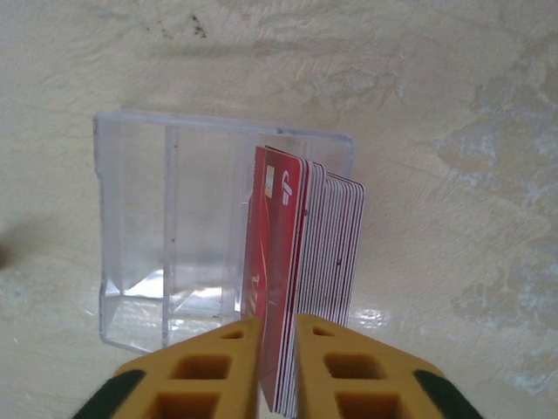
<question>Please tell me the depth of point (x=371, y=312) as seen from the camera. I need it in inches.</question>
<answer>7.5 inches</answer>
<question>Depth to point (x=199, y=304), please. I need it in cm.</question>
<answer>19.8 centimeters</answer>
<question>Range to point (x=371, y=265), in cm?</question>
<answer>18.5 centimeters</answer>
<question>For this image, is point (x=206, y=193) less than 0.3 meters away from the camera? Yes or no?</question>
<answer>Yes</answer>
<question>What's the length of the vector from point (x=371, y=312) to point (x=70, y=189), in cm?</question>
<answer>18.2 centimeters</answer>
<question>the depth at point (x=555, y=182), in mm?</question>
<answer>166 millimeters</answer>
